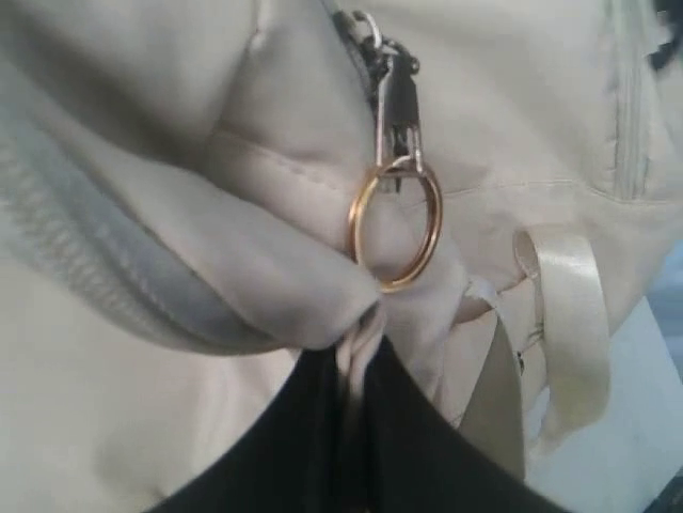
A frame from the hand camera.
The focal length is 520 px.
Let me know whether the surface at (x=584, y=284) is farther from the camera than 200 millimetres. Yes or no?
yes
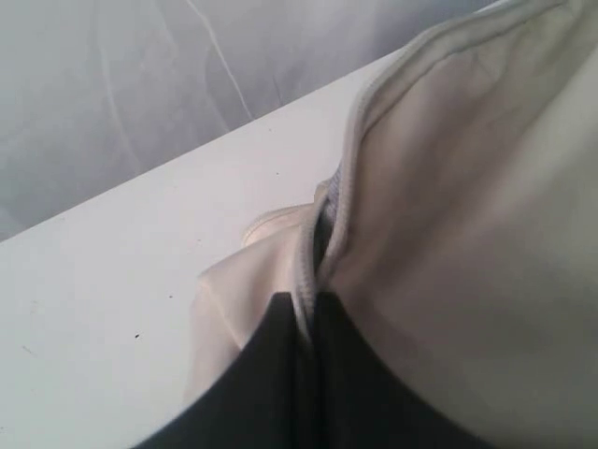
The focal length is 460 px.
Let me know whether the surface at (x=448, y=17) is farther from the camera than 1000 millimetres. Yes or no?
no
